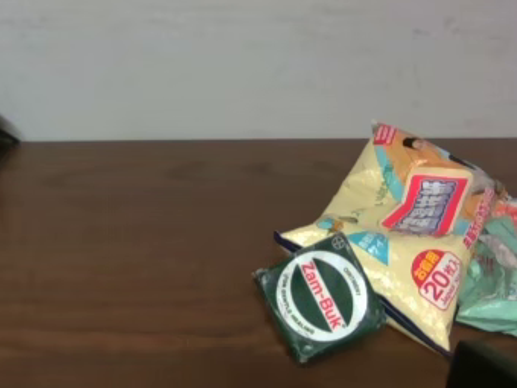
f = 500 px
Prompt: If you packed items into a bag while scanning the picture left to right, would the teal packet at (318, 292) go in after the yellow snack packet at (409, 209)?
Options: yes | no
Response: no

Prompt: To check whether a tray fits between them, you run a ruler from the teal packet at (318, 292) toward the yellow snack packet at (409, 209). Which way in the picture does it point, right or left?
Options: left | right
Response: right

